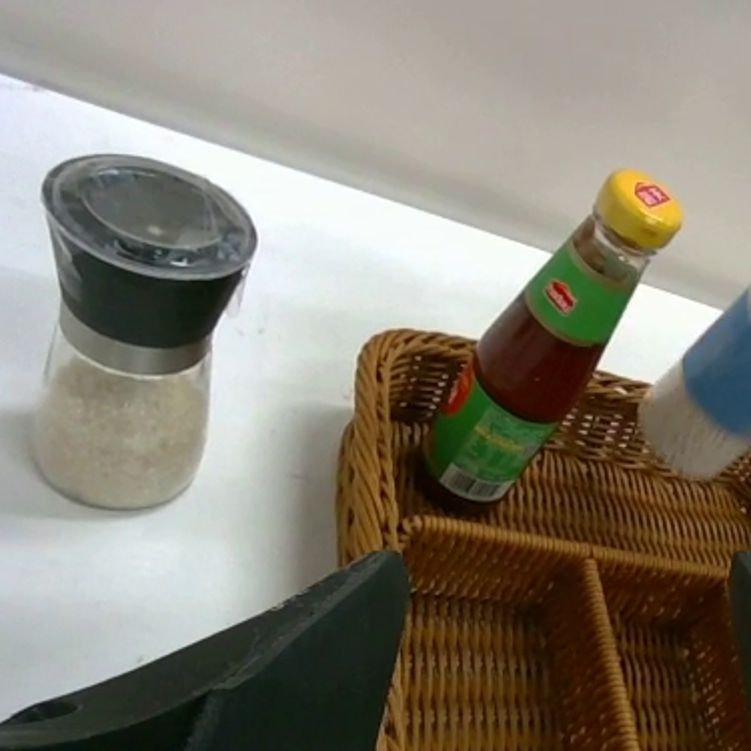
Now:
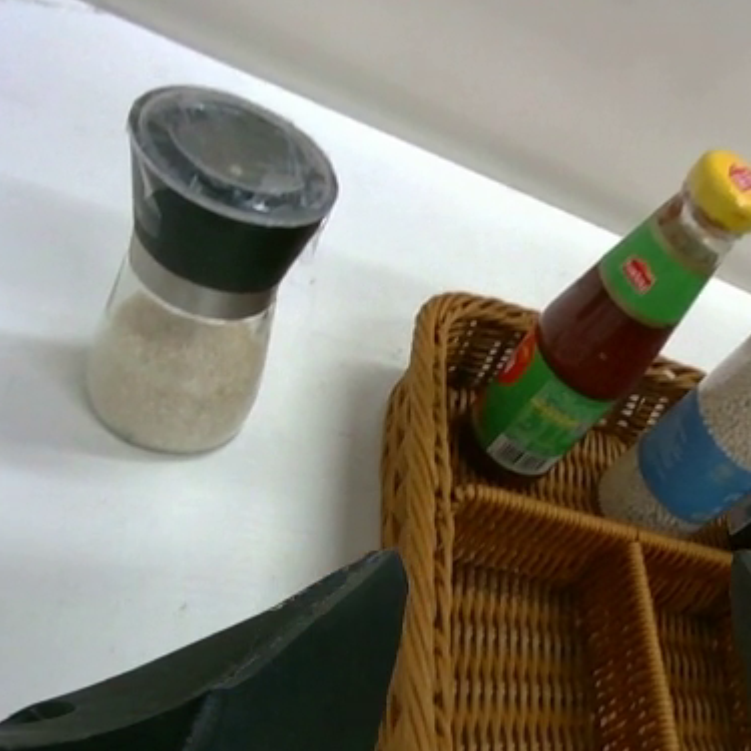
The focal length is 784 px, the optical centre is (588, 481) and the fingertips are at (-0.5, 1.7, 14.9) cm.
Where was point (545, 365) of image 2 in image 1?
[484, 393]
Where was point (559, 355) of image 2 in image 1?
[496, 382]
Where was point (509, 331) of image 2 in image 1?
[455, 362]
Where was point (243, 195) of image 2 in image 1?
[160, 253]
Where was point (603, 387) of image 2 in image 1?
[542, 410]
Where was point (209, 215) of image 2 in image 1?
[127, 275]
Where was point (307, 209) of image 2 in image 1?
[225, 261]
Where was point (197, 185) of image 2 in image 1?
[113, 247]
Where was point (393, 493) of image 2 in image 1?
[347, 531]
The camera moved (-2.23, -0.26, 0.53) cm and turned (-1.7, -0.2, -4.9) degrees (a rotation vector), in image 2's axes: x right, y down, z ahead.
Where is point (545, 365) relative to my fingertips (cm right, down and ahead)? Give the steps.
Match in image 1: (484, 393)
Lens distortion: small
Corrected for the turn = (484, 393) rotated by (1.7, 0.2, 4.9) degrees = (495, 361)
Shift in x = 495 − 545 = -50 px
Pixels from centre = 495 − 588 = -93 px
Depth = (focal length × move right − pixels from centre × move ahead) / shift = (784 × (-2.23) − (-93) × 0.53) / (-50) = (-1748.32 − (-49.29)) / (-50) = -1699.03 / (-50) = 34.0 cm
Right of the camera = (x − centre x) × depth / focal length = (545 − 588) × 34.0 / 784 = -1.9 cm
Down from the camera = (y − centre y) × depth / focal length = (365 − 481) × 34.0 / 784 = -5.0 cm
From the fingertips = (right, down, depth) − fingertips = (-1.9, -5.0, 34.0) − (-0.5, 1.7, 14.9) = (-1.4, -6.7, 19.1) cm
Would closing now pinch that exact spot? no
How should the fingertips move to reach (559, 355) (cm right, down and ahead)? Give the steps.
Match in image 1: (496, 382)
Lens distortion: small
Corrected for the turn = (496, 382) rotated by (1.7, 0.2, 4.9) degrees = (508, 351)
Shift in x = 508 − 559 = -51 px
Pixels from centre = 508 − 588 = -80 px
Depth = (focal length × move right − pixels from centre × move ahead) / shift = (784 × (-2.23) − (-80) × 0.53) / (-51) = (-1748.32 − (-42.4)) / (-51) = -1705.92 / (-51) = 33.4 cm
Right of the camera = (x − centre x) × depth / focal length = (559 − 588) × 33.4 / 784 = -1.2 cm
Down from the camera = (y − centre y) × depth / focal length = (355 − 481) × 33.4 / 784 = -5.4 cm
From the fingertips = (right, down, depth) − fingertips = (-1.2, -5.4, 33.4) − (-0.5, 1.7, 14.9) = (-0.7, -7.1, 18.5) cm
Would closing now pinch that exact spot? no
